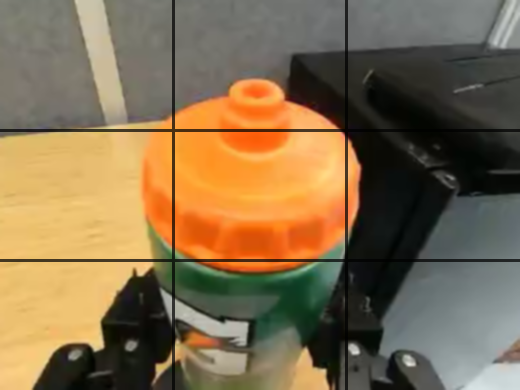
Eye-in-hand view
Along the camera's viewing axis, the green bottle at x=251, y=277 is 8.4cm out.
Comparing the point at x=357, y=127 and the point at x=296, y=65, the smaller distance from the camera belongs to the point at x=357, y=127.
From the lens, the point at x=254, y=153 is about 8.4cm away.
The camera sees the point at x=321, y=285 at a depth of 9.9cm.
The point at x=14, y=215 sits 38.8cm from the camera.
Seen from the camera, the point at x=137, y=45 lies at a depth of 52.6cm.
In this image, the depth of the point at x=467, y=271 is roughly 44.1cm.
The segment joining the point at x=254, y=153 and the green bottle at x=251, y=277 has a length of 3.1cm.
